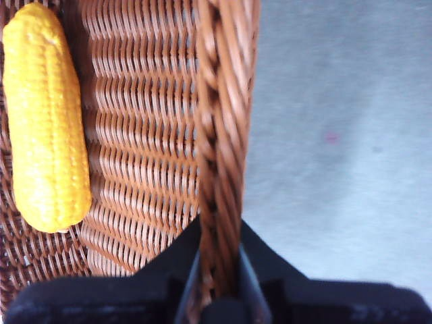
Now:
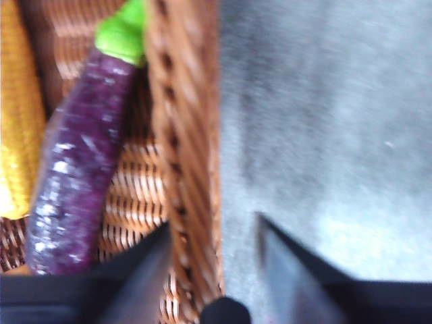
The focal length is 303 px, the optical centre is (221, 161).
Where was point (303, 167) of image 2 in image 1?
[361, 22]
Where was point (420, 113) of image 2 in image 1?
out of view
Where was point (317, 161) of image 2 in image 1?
[370, 19]
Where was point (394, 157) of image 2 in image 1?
[408, 17]
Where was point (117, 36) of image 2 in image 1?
out of view
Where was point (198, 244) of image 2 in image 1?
on the gripper
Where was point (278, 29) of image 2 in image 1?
out of view
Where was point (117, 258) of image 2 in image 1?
on the gripper
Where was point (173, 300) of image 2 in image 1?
on the gripper
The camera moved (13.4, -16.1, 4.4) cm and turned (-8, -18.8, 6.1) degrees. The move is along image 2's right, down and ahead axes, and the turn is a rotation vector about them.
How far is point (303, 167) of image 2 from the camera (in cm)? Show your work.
Match in image 1: (361, 22)
Lens distortion: small
With the camera's turn undone = (361, 22) rotated by (8, 18.8, -6.1) degrees = (507, -106)
Parallax in y = -106 − 167 = -273 px
Pixels from centre = -106 − 161 = -267 px
Depth = (focal length × move down − pixels from centre × move ahead) ÷ parallax = (303 × (-16.1) − (-267) × 4.4) ÷ (-273) = (-4878.3 − (-1174.8)) ÷ (-273) = -3703.5 ÷ (-273) = 13.6 cm
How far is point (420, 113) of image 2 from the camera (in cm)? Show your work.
Match in image 1: out of view, so can't triangulate
Depth by eye ≈ 11.2 cm
